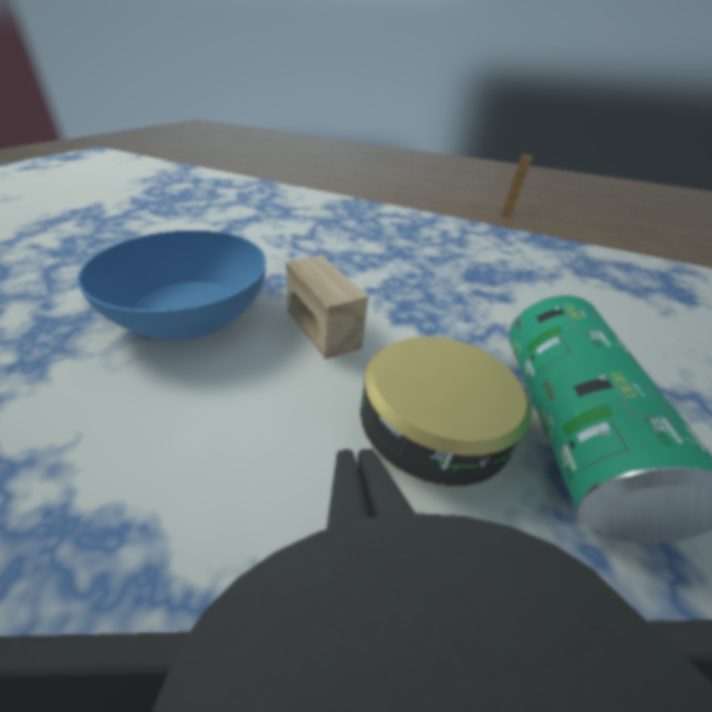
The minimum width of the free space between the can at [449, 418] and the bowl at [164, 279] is 3.8 inches.
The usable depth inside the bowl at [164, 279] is 1.5 inches.
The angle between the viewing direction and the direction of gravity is 51 deg.
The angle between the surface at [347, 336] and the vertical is 0 deg.
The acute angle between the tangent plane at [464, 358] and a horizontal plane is 0 deg.
